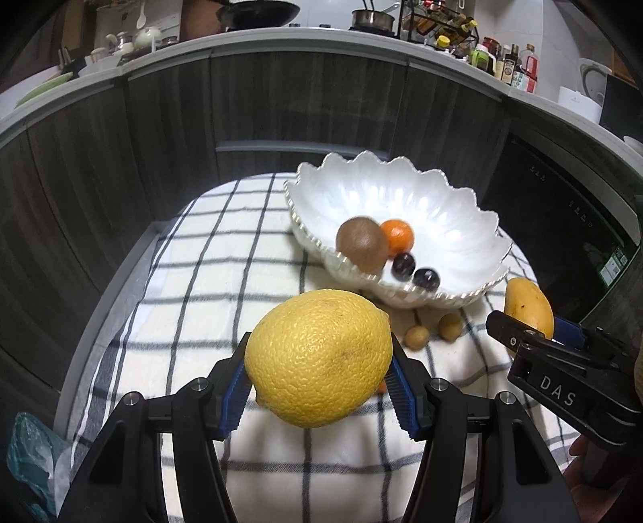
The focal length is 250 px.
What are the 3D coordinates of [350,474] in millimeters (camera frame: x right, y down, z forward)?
(23, 147, 135)

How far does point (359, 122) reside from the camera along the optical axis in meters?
0.662

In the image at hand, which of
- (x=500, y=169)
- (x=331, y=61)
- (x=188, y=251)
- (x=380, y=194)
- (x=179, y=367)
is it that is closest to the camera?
(x=179, y=367)

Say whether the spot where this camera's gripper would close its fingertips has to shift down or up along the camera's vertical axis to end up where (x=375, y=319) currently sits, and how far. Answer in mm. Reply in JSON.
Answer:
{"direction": "up", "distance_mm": 18}

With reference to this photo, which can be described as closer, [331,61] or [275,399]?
[275,399]

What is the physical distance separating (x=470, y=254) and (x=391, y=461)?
0.874ft

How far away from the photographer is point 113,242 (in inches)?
27.33

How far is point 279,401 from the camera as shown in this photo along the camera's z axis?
7.3 cm

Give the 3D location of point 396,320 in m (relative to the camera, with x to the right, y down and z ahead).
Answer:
(0.079, 0.047, 0.239)

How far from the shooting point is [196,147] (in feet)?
2.339

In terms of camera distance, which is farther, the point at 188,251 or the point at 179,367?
the point at 188,251

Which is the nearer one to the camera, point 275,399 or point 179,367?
point 275,399

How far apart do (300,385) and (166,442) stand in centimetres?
16.2

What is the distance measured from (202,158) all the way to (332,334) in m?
0.902

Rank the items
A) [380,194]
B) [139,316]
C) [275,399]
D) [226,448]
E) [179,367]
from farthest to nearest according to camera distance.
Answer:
[380,194] → [139,316] → [179,367] → [226,448] → [275,399]

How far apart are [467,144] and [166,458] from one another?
1018mm

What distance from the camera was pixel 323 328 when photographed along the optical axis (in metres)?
0.079

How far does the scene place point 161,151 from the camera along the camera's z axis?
708 millimetres

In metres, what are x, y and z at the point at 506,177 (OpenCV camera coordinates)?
(0.640, -0.326, 0.613)

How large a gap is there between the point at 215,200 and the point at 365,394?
373 mm

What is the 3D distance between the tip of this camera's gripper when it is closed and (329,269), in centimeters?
10.0

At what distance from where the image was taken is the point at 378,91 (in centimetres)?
57.9

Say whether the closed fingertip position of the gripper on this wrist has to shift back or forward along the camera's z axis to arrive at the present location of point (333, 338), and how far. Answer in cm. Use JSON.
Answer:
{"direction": "back", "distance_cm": 5.3}

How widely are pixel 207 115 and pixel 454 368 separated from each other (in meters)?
0.894

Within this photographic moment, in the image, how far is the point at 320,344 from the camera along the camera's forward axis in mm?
76

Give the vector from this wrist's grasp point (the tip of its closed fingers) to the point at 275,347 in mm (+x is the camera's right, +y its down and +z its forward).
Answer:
(-14, -10, -53)

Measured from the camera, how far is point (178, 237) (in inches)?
11.67
